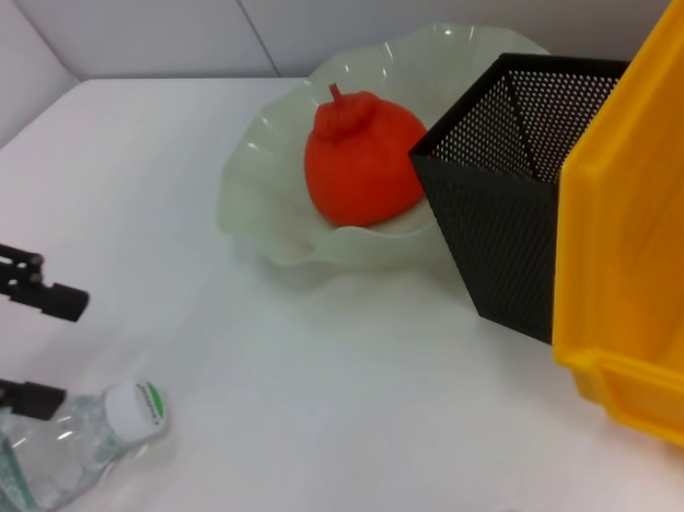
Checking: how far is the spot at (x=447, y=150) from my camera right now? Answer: Roughly 28.9 cm.
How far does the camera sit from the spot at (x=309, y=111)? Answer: Roughly 48.2 cm.
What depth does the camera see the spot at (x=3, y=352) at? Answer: Roughly 50.5 cm.
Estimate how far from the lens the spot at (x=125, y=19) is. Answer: Roughly 74.1 cm.
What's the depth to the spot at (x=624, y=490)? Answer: Roughly 25.3 cm.
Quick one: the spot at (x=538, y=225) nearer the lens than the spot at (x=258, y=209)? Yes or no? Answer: Yes.
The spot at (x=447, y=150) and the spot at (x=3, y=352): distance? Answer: Roughly 38.8 cm.
